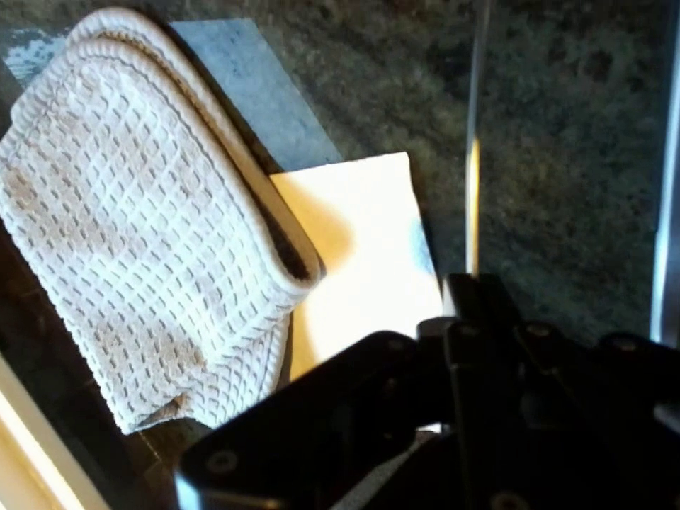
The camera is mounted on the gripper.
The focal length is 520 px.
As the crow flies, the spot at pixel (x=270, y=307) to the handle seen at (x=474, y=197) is 125 millimeters.
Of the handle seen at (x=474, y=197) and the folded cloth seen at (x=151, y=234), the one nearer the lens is the handle.
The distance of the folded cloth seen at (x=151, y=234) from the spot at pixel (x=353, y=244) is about 136 millimeters.
